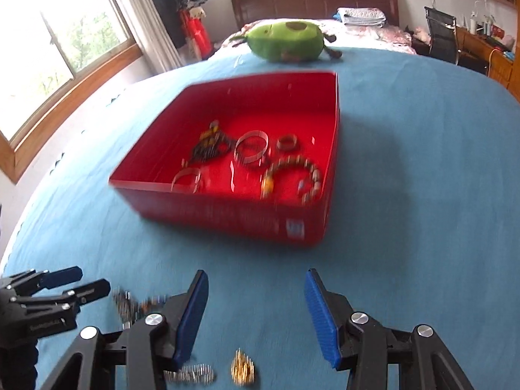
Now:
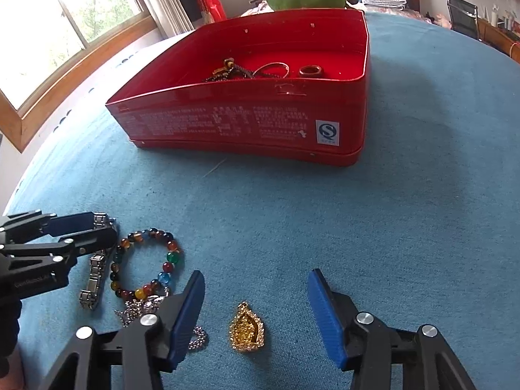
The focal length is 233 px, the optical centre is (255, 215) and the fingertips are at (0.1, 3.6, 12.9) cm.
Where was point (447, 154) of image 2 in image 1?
[402, 223]
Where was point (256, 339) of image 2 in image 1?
[250, 375]
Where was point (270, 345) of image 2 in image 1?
[260, 378]
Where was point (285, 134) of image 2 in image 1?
[263, 227]
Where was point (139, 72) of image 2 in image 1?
[134, 144]
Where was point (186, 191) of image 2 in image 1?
[189, 265]
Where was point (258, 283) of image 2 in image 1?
[248, 337]
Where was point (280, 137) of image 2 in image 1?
[259, 228]
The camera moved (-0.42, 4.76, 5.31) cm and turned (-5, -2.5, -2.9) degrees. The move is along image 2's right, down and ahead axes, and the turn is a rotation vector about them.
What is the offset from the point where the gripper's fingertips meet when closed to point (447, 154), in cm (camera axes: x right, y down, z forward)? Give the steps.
Match in image 1: (402, 223)
Lens distortion: too large to triangulate
Depth by eye: about 13.6 cm
Right of the camera: about 15.6 cm
Down from the camera: about -5.0 cm
Offset = (right, down, depth) - fingertips = (15.6, -5.0, 13.6) - (0.1, 3.6, 12.9) = (15.5, -8.6, 0.7) cm
If I closed now, would that point be between the fingertips? no
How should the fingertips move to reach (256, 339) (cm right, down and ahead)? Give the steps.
Match in image 1: (250, 375)
Lens distortion: too large to triangulate
Depth by eye: about 11.2 cm
Right of the camera: about 0.0 cm
Down from the camera: about 6.7 cm
Offset = (right, down, depth) - fingertips = (0.0, 6.7, 11.2) - (0.1, 3.6, 12.9) = (-0.1, 3.1, -1.7) cm
If I closed now, would that point be between the fingertips? no
